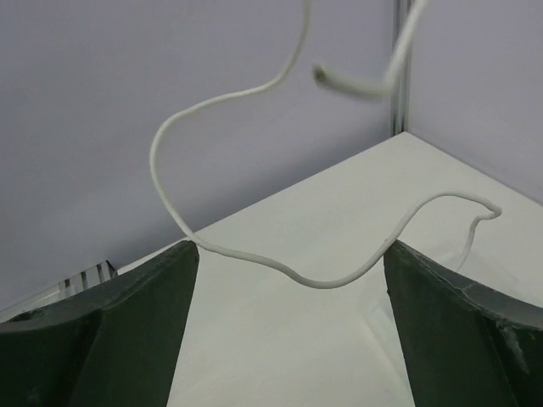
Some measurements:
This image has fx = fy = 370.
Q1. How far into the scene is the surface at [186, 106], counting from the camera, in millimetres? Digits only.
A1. 643

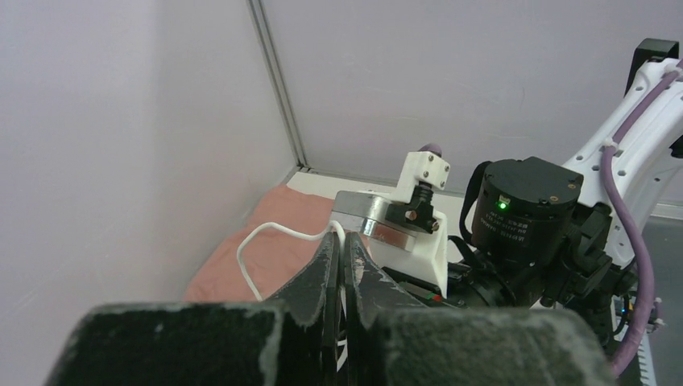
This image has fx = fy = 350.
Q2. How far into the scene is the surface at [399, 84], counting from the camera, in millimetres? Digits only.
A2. 833

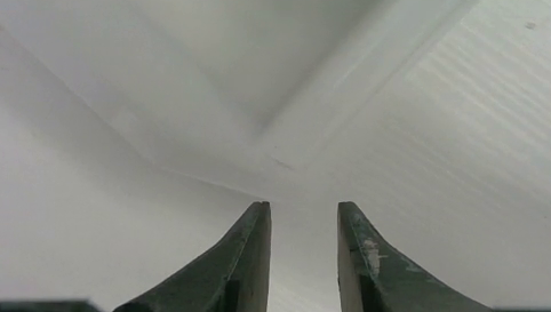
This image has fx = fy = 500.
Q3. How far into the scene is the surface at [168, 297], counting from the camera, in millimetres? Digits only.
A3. 81

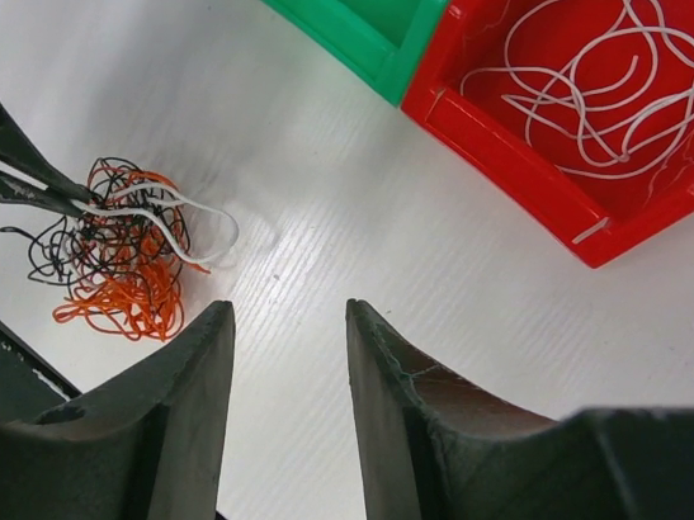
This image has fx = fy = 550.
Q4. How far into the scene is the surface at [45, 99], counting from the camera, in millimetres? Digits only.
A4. 363

